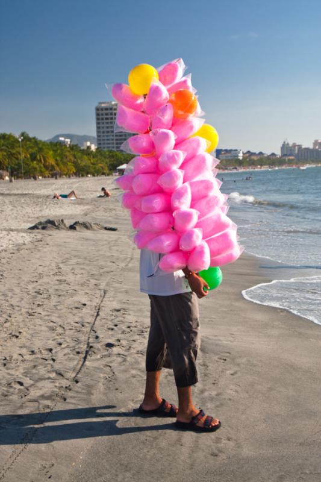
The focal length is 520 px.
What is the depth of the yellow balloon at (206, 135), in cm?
339.1
